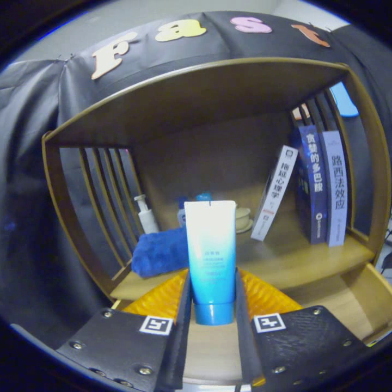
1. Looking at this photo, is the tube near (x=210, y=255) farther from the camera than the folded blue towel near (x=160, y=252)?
no
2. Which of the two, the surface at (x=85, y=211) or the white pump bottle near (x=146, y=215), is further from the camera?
Between the surface at (x=85, y=211) and the white pump bottle near (x=146, y=215), the more distant from the lens is the surface at (x=85, y=211).
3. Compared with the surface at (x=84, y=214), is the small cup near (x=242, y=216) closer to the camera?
yes
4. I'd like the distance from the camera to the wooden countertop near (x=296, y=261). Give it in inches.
Seen from the camera, the wooden countertop near (x=296, y=261) lies at a depth of 10.8 inches.
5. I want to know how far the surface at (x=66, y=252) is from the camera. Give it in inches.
The range from the camera to the surface at (x=66, y=252) is 21.9 inches.
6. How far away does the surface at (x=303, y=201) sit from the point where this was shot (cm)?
The estimated depth of the surface at (x=303, y=201) from the camera is 36.2 centimeters.
